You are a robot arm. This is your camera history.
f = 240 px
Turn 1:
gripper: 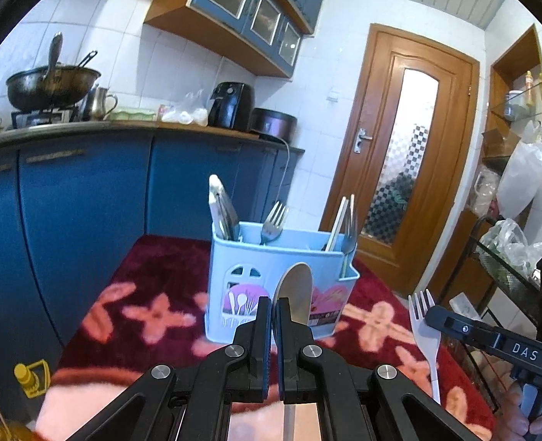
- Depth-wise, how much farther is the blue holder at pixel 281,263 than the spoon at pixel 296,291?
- Roughly 11.3 cm.
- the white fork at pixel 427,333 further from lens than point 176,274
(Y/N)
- N.
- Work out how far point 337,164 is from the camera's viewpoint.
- Roughly 159.1 cm.
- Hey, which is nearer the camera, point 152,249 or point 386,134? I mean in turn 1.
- Point 152,249.
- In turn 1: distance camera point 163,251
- Roughly 44.4 cm.
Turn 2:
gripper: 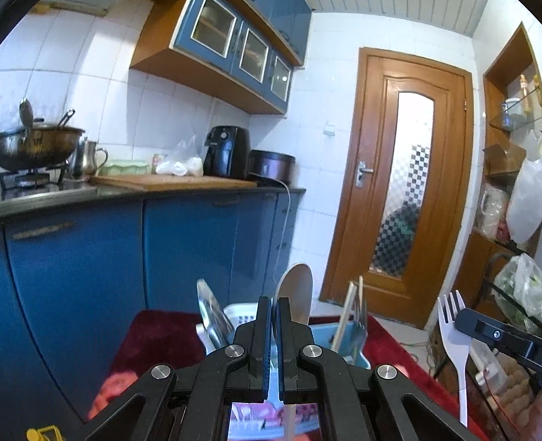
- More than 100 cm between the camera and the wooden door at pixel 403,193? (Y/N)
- Y.
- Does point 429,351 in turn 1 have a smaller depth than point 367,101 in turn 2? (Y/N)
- Y.
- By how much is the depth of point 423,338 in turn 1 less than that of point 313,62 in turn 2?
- 136.6 cm.
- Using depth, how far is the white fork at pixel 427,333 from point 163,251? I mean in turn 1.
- Roughly 45.7 cm.
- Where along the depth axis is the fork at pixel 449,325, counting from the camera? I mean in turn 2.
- Roughly 12.9 cm.
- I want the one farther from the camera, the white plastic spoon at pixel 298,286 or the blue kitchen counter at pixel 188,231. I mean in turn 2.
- The blue kitchen counter.
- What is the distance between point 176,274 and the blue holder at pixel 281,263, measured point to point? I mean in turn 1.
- Roughly 23.0 cm.
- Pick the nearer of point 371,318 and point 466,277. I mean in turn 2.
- Point 371,318.
